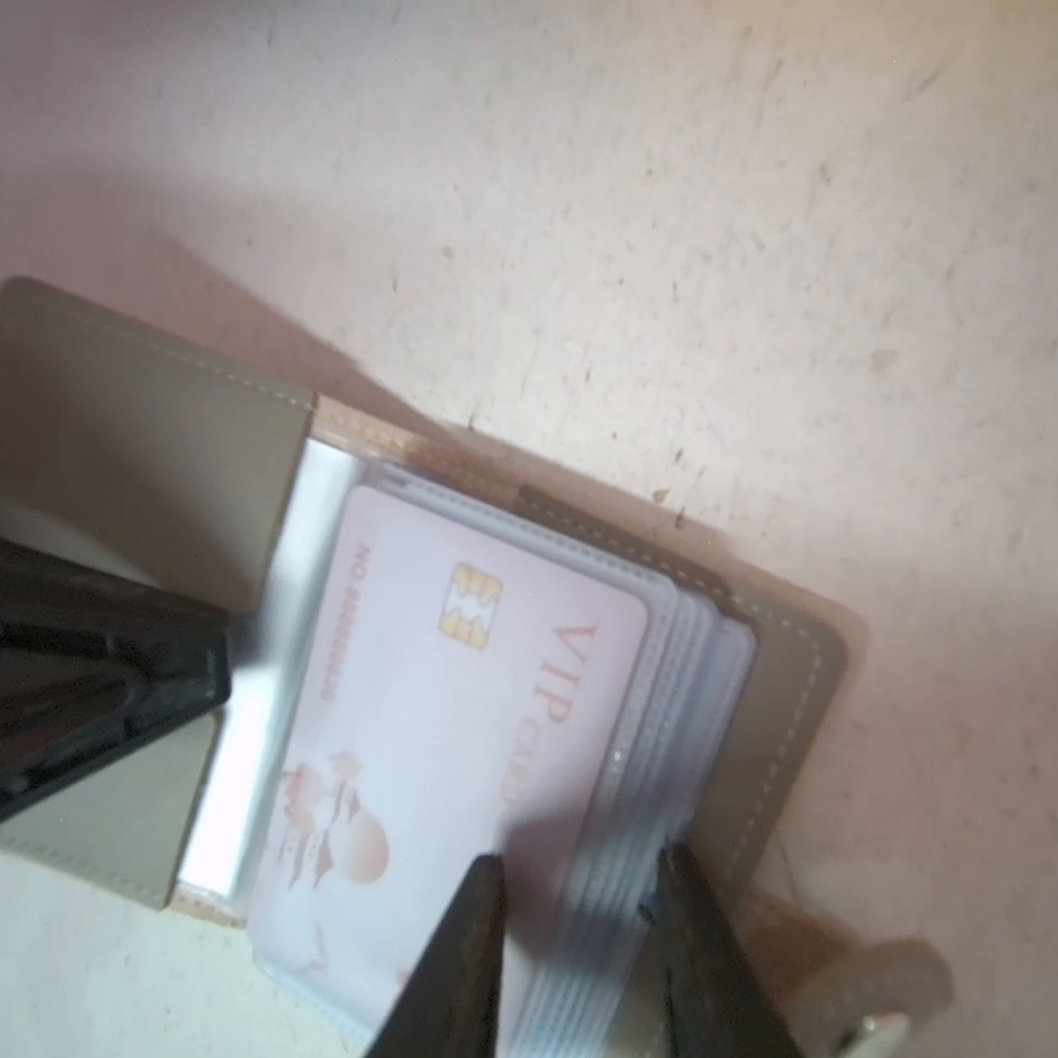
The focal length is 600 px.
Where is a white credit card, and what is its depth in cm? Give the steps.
Pixel: (473, 650)
Edge pixels: (353, 1022), (504, 542)
Span in the image = √((504 - 353)² + (1022 - 542)²) = 503 px
Real span ≈ 8.6 cm
Depth = focal length · real span / span in the image = 600 · 8.6 / 503 = 10.3 cm
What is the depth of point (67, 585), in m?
0.094
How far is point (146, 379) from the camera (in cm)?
10.7
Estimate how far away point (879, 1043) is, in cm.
8.9
